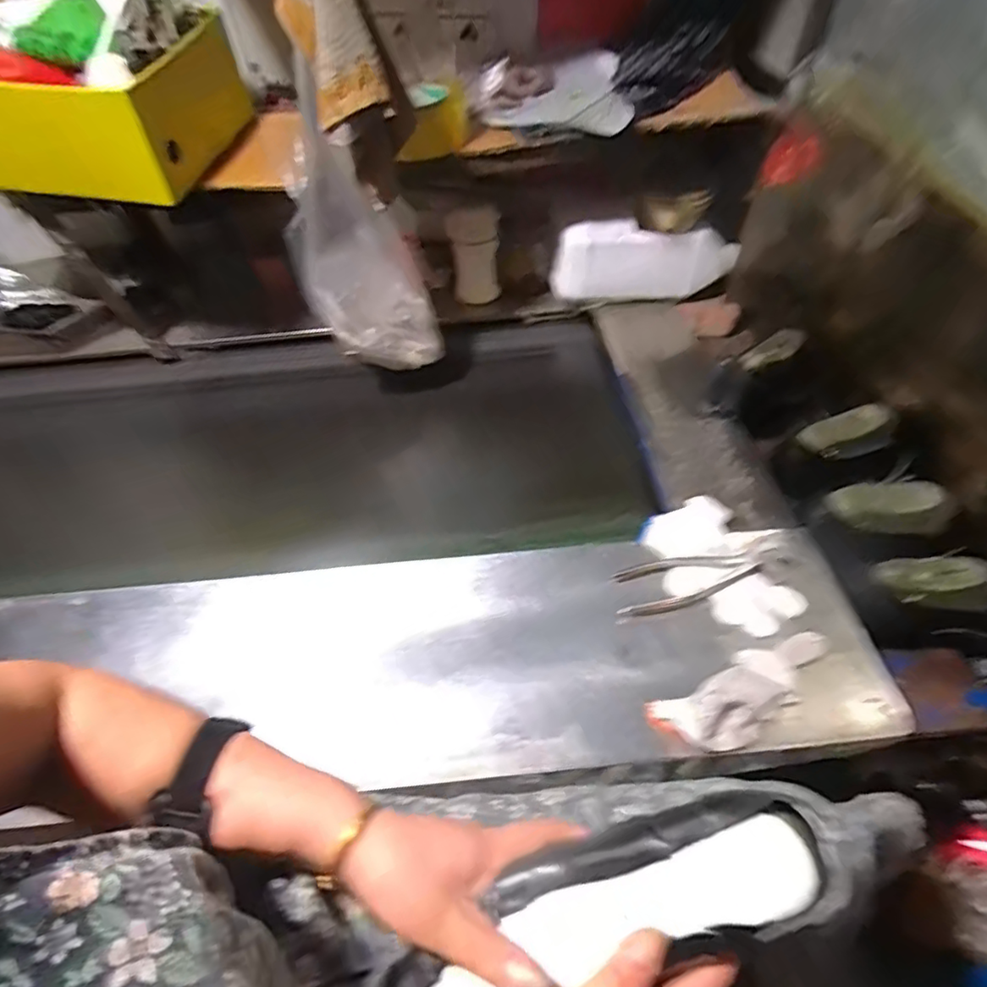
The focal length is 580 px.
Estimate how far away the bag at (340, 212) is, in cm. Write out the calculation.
Endpoints: (294, 57), (443, 356)
Real span: about 42.8 cm
Span in pixels = sqrt((443 - 294)^2 + (356 - 57)^2) = 334 px
Depth = focal length * real span / span in pixels = 580 * 42.8 / 334 = 74.3 cm
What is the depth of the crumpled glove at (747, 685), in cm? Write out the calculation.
Endpoints: (661, 732), (825, 637)
Real span: about 16.7 cm
Span in pixels = sqrt((825 - 661)^2 + (732 - 637)^2) = 190 px
Depth = focal length * real span / span in pixels = 580 * 16.7 / 190 = 51.0 cm
